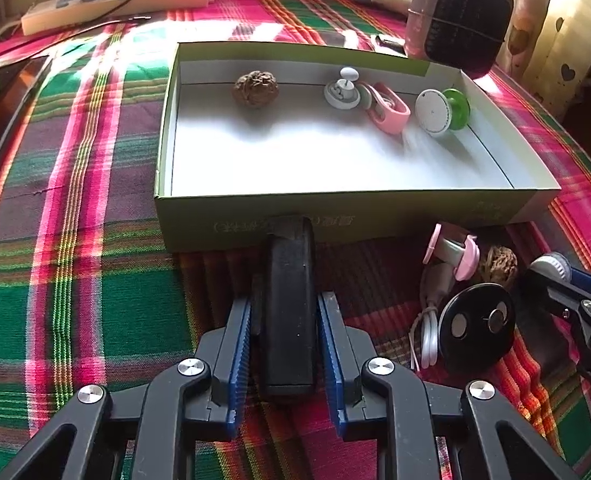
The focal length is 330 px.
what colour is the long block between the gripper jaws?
black
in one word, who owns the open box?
Unknown
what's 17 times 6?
17 times 6 is 102.
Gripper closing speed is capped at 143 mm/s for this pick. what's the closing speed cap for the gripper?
143 mm/s
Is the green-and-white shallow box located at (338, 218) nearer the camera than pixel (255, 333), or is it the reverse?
pixel (255, 333)
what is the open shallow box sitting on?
It's sitting on a plaid tablecloth.
